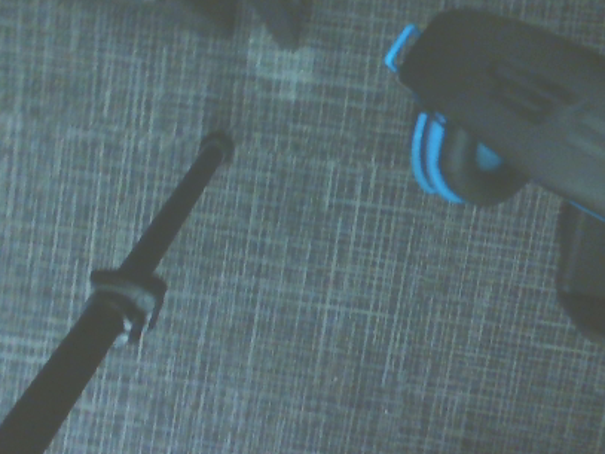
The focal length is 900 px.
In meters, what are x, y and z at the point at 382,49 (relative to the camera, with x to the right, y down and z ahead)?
(0.078, -0.173, 0.875)

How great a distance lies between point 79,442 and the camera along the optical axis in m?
0.953

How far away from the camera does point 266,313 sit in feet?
3.026

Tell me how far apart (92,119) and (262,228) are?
0.661 feet

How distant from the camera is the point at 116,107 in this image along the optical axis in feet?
2.938

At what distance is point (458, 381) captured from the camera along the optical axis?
0.926m

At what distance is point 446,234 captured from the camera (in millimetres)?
901

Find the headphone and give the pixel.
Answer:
(440, 155)

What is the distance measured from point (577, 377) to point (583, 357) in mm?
21

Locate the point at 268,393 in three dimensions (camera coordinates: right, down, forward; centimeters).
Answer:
(-3.5, 17.1, 93.7)

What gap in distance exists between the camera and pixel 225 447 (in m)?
0.948

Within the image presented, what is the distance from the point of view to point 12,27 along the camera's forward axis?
2.911ft

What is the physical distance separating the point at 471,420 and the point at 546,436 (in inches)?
3.00

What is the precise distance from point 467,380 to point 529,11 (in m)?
0.371

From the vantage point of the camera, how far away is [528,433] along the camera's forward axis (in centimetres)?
93.2
